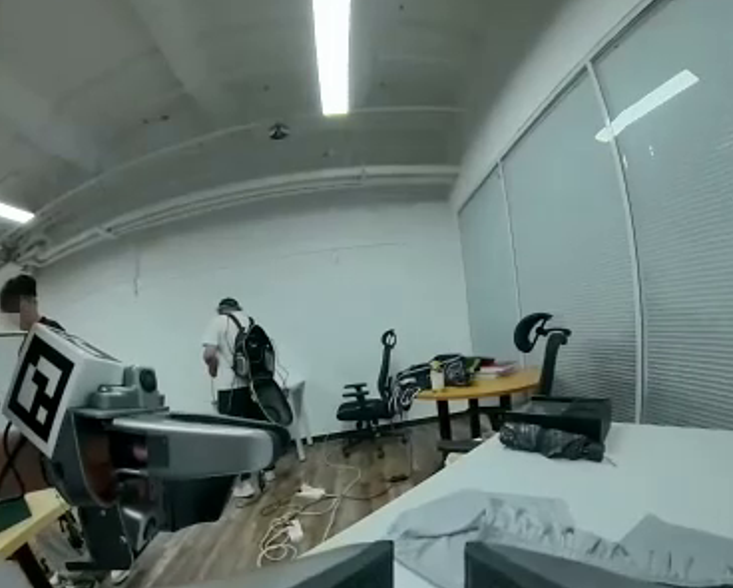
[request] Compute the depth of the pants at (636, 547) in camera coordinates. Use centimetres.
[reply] 18.5 cm
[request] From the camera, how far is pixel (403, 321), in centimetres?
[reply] 319.4 cm
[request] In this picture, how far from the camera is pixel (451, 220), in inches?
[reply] 133.8 in
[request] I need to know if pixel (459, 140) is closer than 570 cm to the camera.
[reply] Yep
